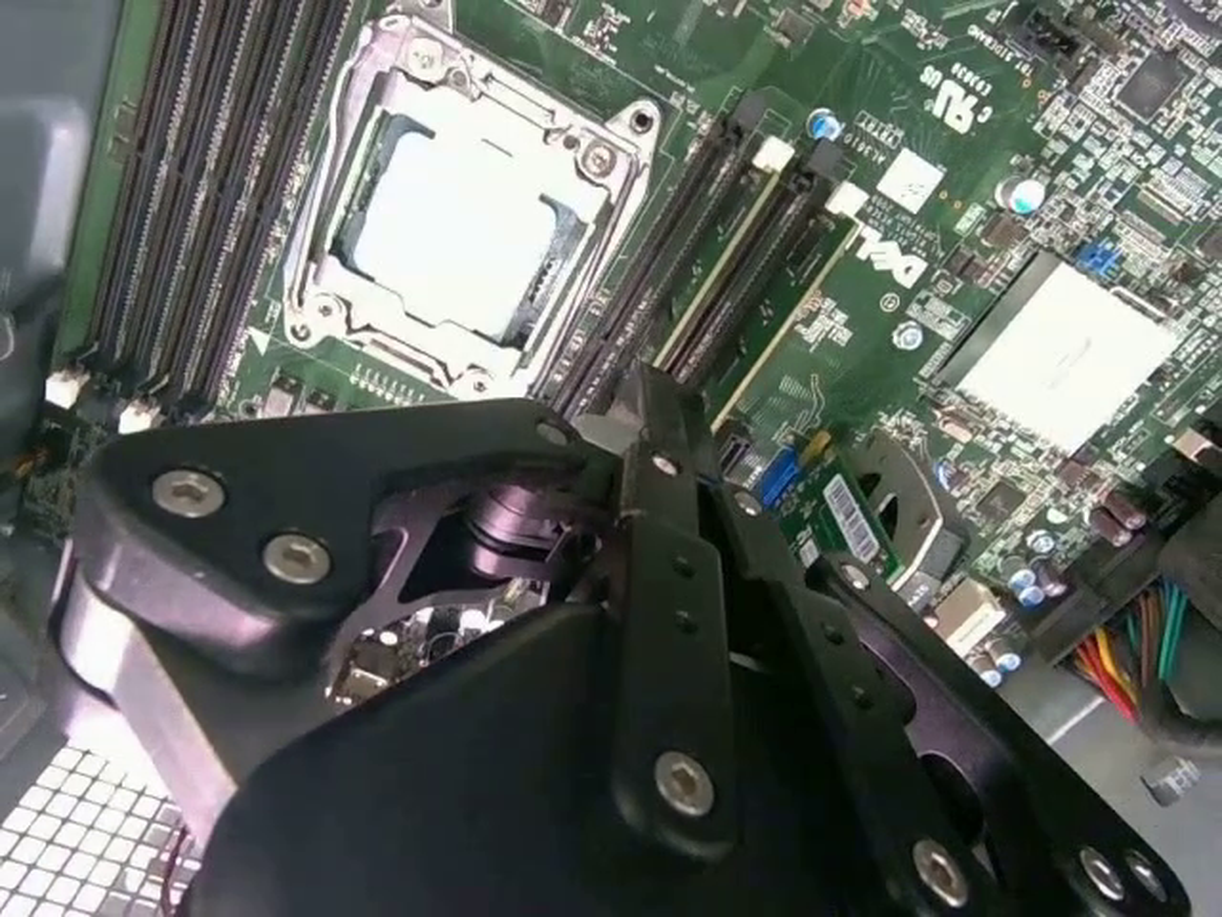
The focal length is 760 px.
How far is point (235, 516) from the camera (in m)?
0.074
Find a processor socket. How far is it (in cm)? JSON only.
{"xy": [468, 211], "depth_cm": 18.9}
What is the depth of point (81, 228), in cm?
19.9
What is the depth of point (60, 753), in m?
0.206
